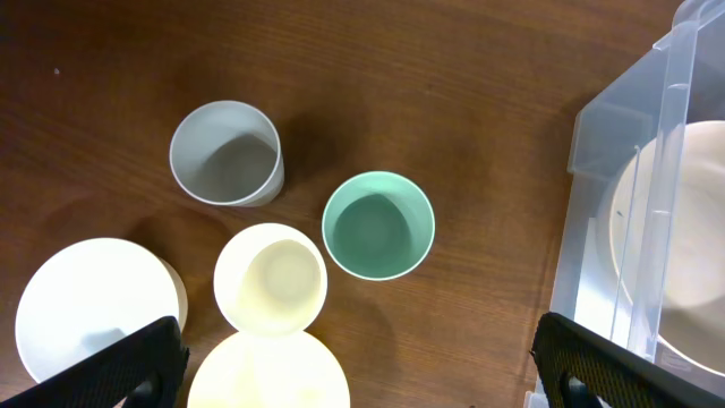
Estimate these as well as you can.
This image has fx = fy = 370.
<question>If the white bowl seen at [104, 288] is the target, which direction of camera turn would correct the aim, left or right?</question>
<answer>left</answer>
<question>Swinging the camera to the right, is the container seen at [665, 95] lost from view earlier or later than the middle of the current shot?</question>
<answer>later</answer>
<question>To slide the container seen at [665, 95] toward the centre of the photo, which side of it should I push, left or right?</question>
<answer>right</answer>
